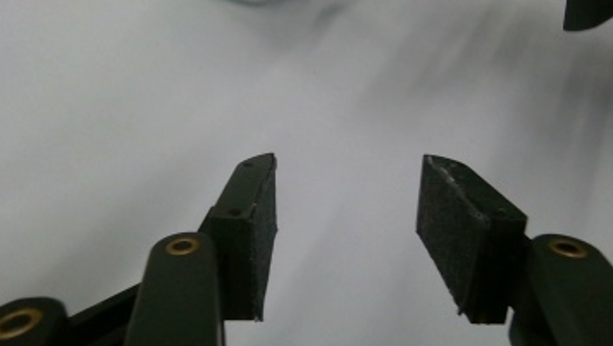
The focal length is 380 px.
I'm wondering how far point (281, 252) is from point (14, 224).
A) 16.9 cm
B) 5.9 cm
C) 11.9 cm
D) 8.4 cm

C

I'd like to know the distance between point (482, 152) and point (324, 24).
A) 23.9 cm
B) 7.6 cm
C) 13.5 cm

C

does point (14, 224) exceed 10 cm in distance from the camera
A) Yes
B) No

A

